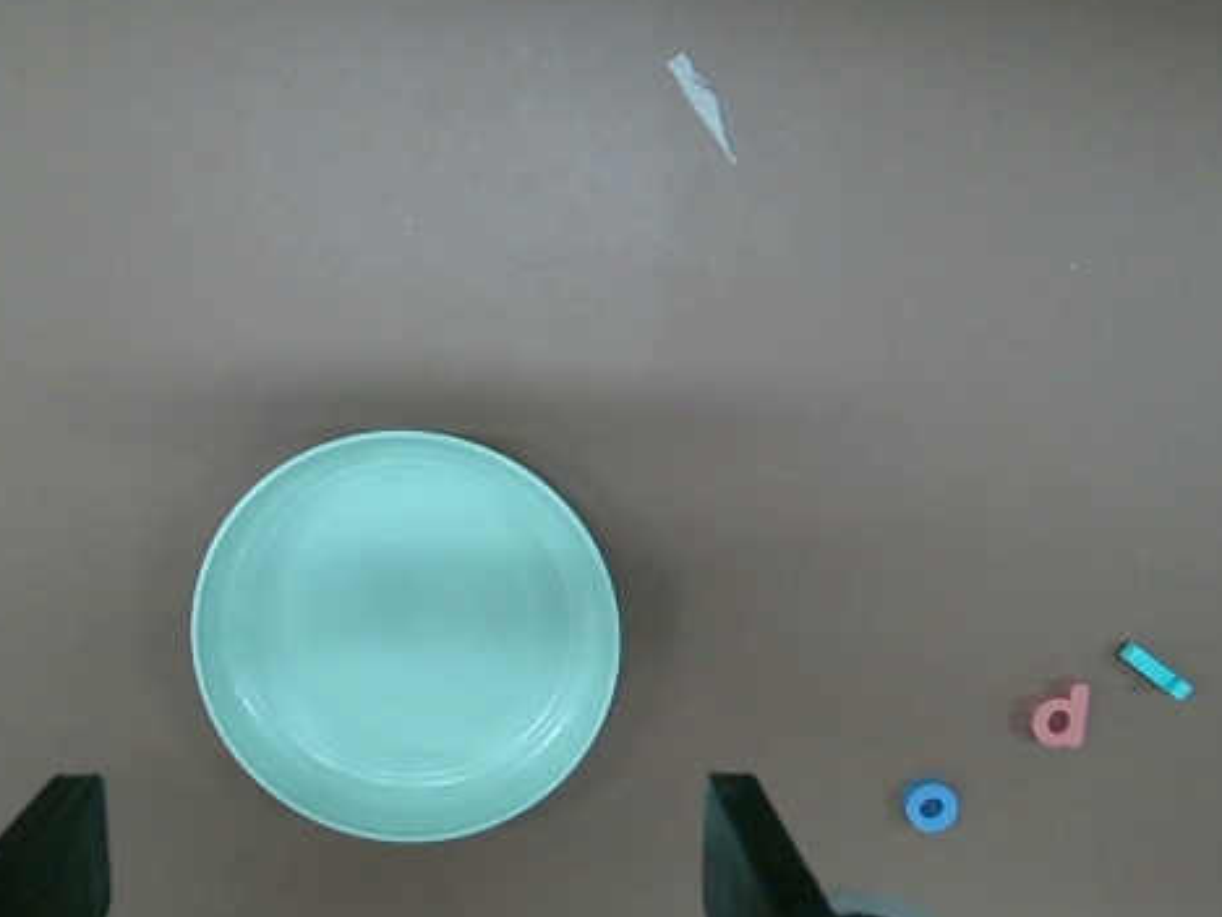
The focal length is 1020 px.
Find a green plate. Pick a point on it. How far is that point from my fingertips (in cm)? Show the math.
Where the fingertips would meet: pixel (409, 796), depth ≈ 16.4 cm
Green plate: pixel (408, 625), depth ≈ 48.7 cm
Forward = object depth − fingertip depth = 48.7 − 16.4 = 32.3 cm
Right of the fingertips ≈ -2.0 cm
Down from the fingertips ≈ 4.0 cm
Distance = √(forward² + right² + down²) = √(32.3² + (-2.0)² + 4.0²) = 32.6 cm
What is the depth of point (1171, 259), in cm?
45.4
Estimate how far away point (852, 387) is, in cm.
46.7
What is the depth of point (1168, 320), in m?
0.46
